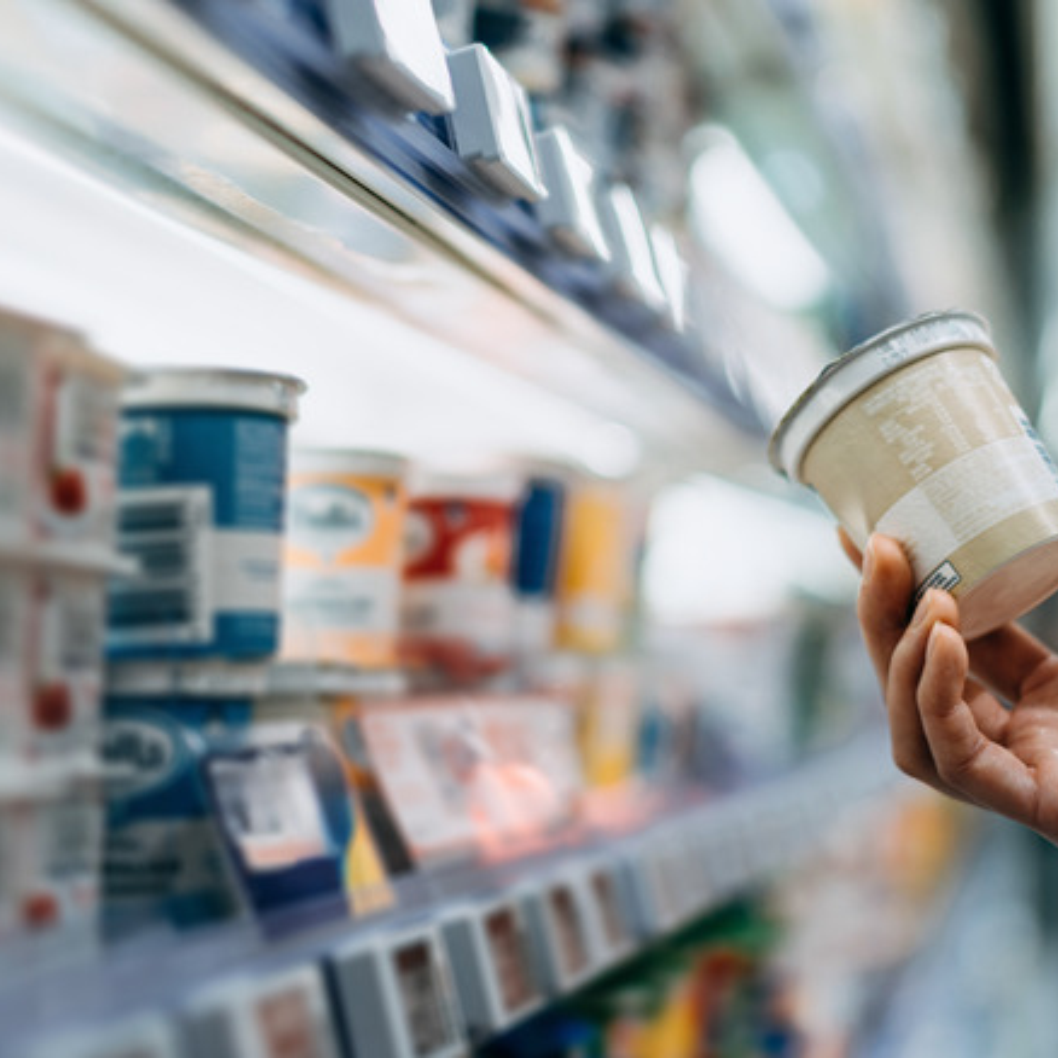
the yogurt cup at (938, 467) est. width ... 0.07 meters
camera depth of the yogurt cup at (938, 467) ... 0.76 meters
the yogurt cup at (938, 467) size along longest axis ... 0.10 meters
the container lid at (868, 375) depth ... 0.77 meters
